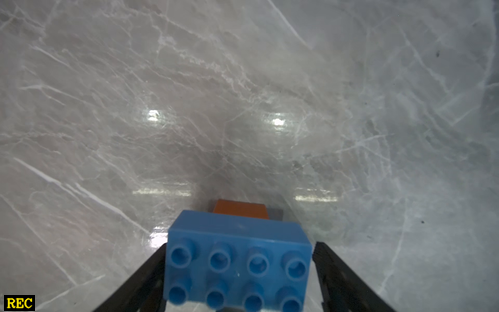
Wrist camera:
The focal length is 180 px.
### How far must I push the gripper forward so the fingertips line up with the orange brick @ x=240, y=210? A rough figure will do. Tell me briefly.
17 mm forward.

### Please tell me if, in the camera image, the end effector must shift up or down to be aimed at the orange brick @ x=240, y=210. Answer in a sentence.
Nudge it up.

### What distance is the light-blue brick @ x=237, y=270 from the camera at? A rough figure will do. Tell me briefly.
Roughly 76 mm from the viewpoint.

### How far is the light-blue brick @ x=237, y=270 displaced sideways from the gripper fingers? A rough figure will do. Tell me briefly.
Best guess: 3 mm left.

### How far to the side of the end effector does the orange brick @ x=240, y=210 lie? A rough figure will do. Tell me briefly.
Roughly 3 mm left.

